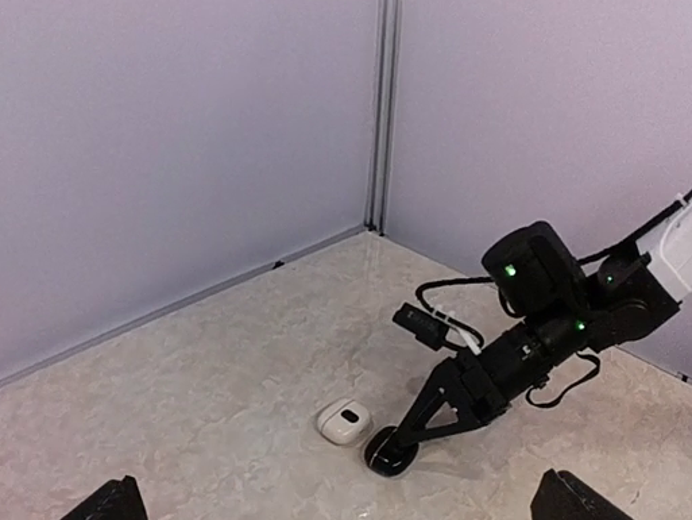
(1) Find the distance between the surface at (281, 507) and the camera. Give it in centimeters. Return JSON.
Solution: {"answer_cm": 38.7}
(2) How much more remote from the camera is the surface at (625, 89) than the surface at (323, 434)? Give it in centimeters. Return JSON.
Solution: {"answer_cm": 10.7}
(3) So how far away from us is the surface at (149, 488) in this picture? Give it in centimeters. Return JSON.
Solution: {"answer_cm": 38.8}
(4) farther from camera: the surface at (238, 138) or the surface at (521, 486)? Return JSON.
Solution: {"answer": "surface at (238, 138)"}
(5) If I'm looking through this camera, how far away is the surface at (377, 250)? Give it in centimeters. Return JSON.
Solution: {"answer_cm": 83.6}
